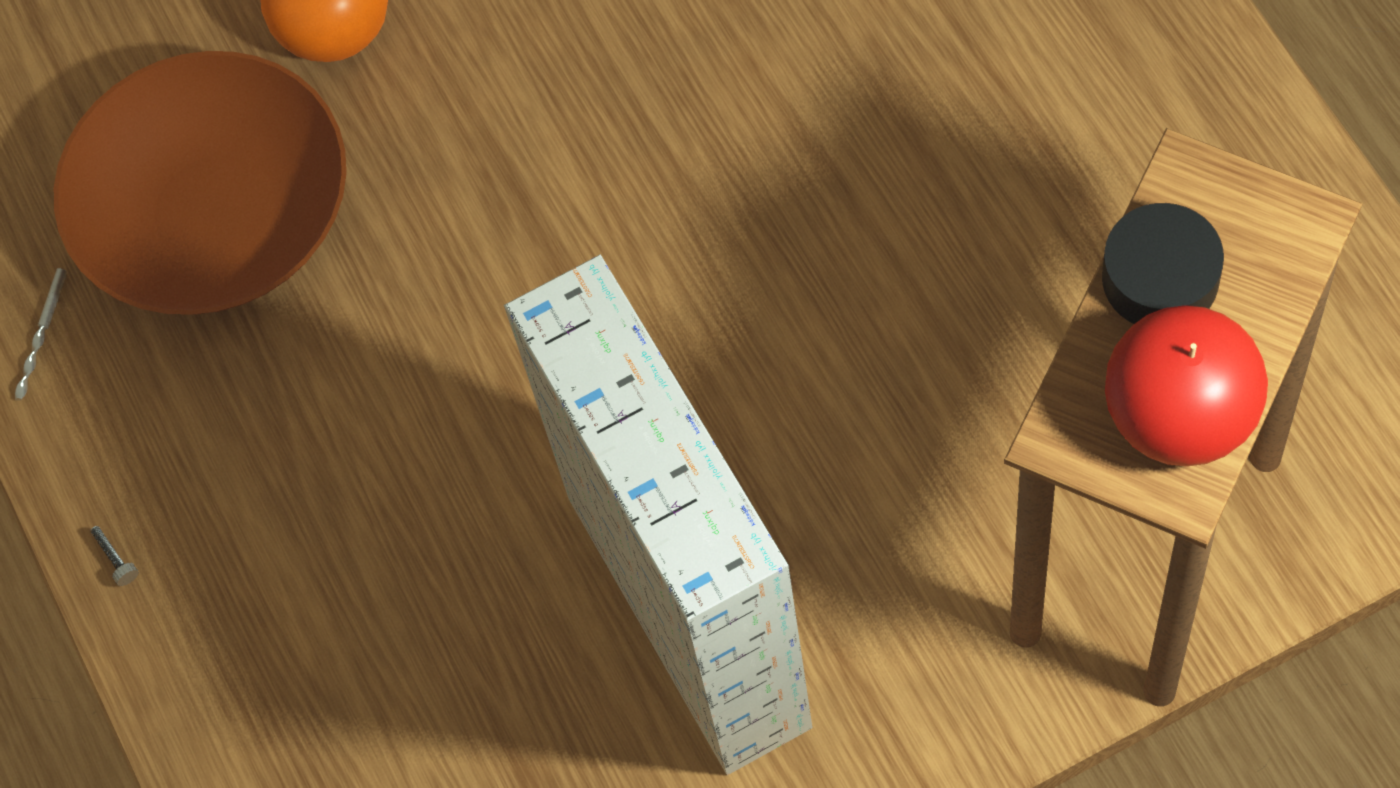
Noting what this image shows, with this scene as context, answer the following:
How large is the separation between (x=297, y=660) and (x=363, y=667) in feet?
0.128

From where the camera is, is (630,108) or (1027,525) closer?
(1027,525)

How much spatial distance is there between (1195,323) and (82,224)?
74.9 cm

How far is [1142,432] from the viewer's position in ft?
4.211

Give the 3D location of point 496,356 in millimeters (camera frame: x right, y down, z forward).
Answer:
(-122, -22, 1699)

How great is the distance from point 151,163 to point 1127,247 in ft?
2.262

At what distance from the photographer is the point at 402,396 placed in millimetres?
1693

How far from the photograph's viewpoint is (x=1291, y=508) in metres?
1.621

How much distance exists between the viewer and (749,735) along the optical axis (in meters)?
1.543

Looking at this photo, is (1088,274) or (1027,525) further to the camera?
(1088,274)

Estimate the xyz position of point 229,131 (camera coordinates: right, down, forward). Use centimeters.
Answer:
(-29.2, -16.3, 176.7)

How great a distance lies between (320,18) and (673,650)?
48.3cm

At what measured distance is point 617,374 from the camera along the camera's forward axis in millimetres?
1394

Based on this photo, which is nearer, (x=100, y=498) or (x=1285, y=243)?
(x=1285, y=243)

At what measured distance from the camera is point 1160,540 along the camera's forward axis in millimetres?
1619

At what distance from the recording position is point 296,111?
1748 millimetres

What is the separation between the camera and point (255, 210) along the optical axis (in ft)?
5.732
